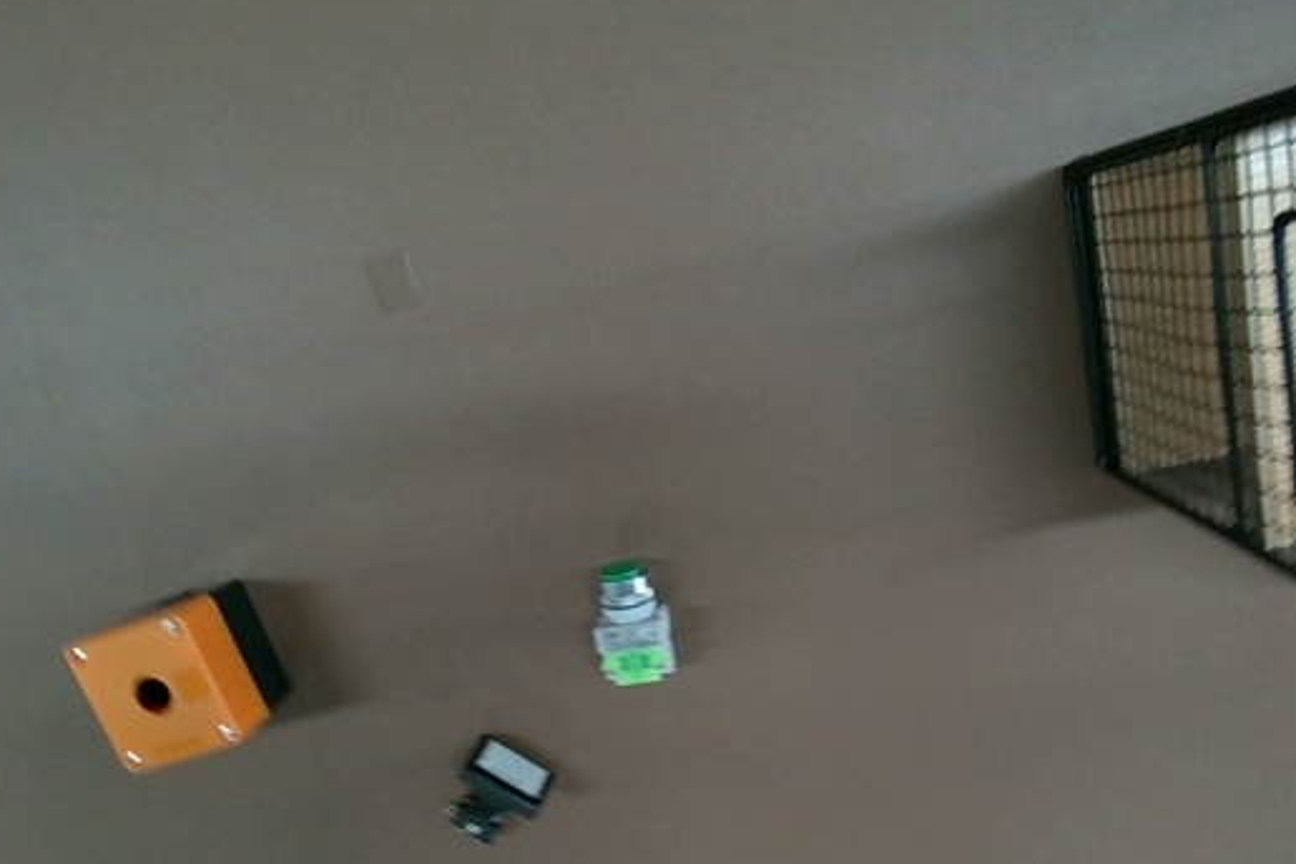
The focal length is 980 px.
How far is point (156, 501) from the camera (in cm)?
55.2
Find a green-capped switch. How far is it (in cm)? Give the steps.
Location: (636, 629)
Opposite edges: (624, 560), (639, 685)
Apparent size = sqrt((639 - 624)^2 + (685 - 560)^2) = 126 px
Real size: about 6.9 cm
Distance = focal length * real size / apparent size = 980 * 6.9 / 126 = 53.7 cm
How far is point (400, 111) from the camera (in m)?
0.486
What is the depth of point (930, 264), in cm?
49.4
